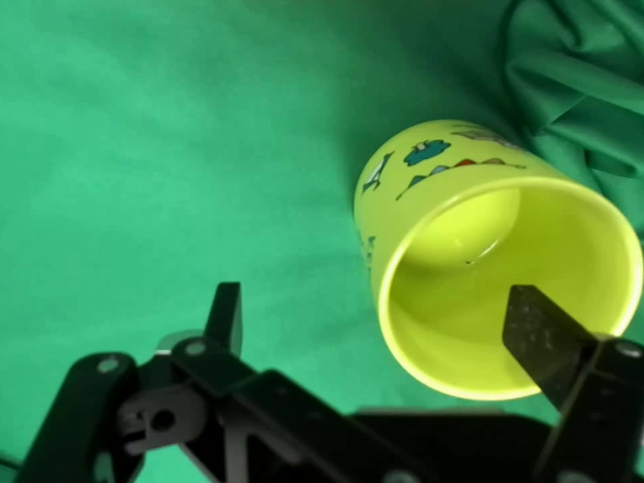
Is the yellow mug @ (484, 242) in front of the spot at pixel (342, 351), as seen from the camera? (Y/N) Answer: Y
